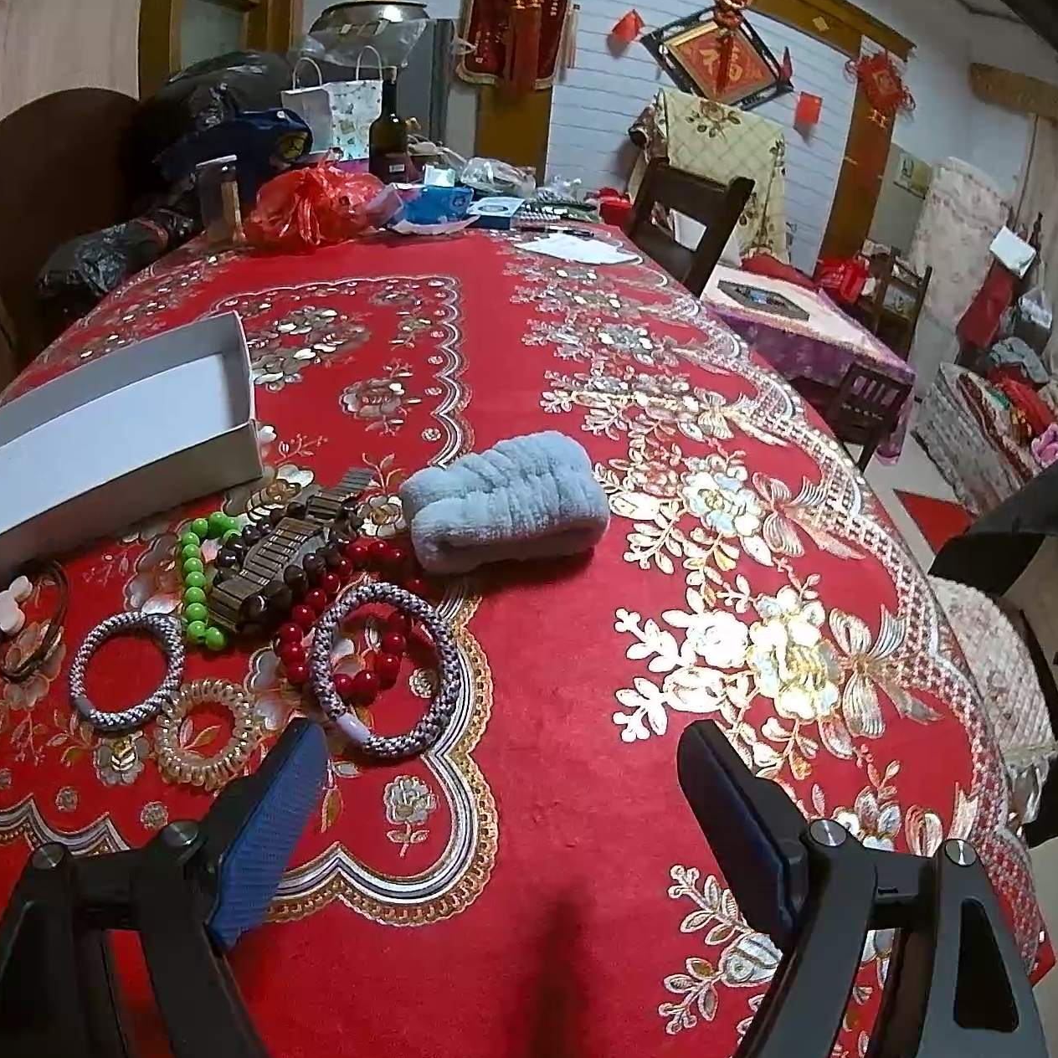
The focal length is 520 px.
With fingers that open to 2 centimetres, is the fluffy pale blue scrunchie narrow enough for the gripper to close around it? Yes or no? no
depth check: moving the white box at (147, 428) to the bottle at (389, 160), does it go closer to the camera or farther from it? farther
To bring the white box at (147, 428) to the fluffy pale blue scrunchie, should the robot move it toward the left or the right side of the image? right
The fluffy pale blue scrunchie is staying where it is; to get the bottle there, must it go farther from the camera or closer to it? closer
Pretend the robot grabs the bottle and brings it to the white box at (147, 428). Does the gripper carry it left or right in the frame? left
Should the bottle go down or up in the frame in order to reach the white box at (147, 428)? down
